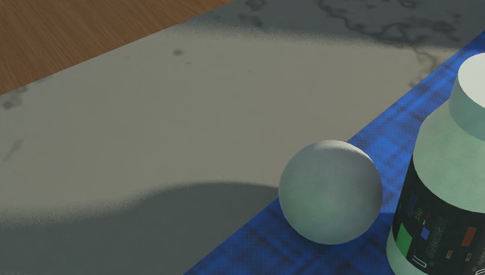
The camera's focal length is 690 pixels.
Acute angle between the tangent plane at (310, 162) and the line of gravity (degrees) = 65 degrees
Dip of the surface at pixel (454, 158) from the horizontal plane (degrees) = 66 degrees
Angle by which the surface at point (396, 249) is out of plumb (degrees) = 1 degree
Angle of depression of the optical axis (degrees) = 47 degrees
